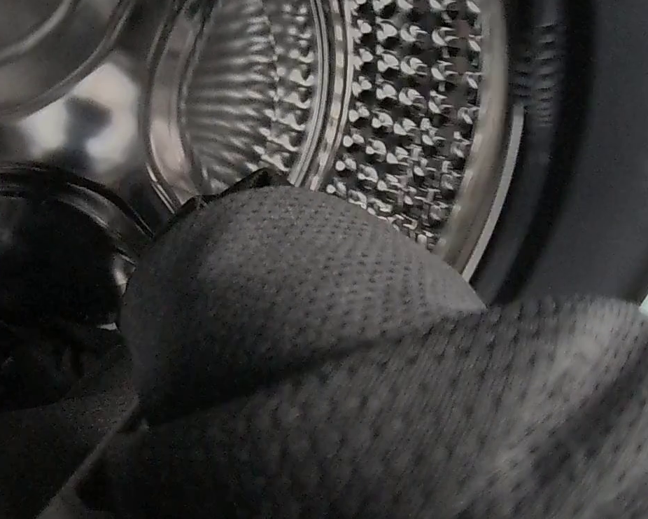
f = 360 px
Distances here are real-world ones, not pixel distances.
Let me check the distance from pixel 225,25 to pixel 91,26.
Roughly 11.2 cm
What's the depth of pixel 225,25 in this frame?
Roughly 24.7 cm
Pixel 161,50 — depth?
Roughly 21.3 cm
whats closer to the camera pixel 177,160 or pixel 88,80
Pixel 88,80
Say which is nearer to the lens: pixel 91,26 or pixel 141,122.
Pixel 91,26
